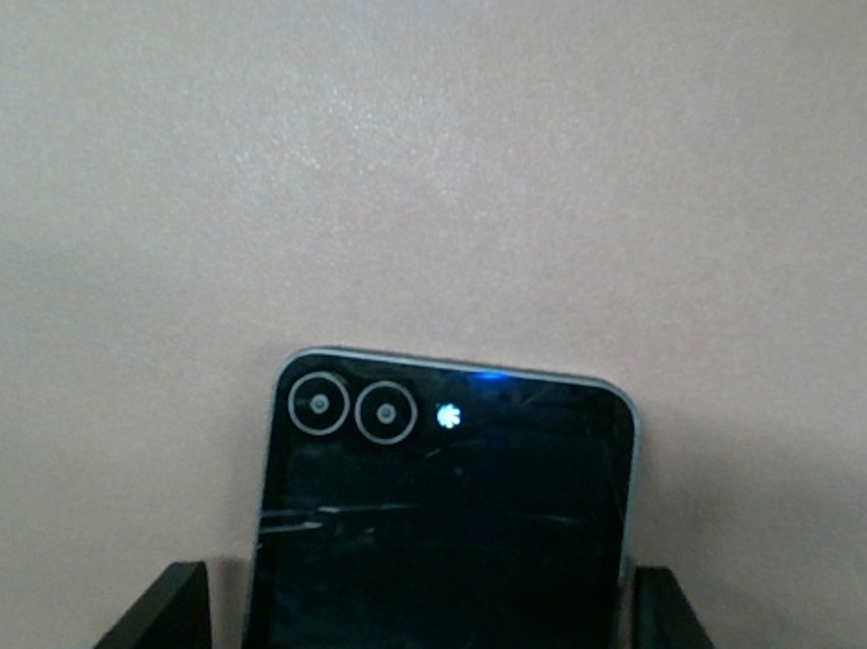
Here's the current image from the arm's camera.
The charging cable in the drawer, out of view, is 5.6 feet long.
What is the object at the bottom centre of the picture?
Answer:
A phone
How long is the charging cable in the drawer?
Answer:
5.6 feet
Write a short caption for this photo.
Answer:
Scratched black phone between gripper fingers
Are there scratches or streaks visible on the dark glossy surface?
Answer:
Yes, there are.
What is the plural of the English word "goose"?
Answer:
Geese
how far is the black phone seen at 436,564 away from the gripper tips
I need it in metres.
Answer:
Roughly 0.030 meters
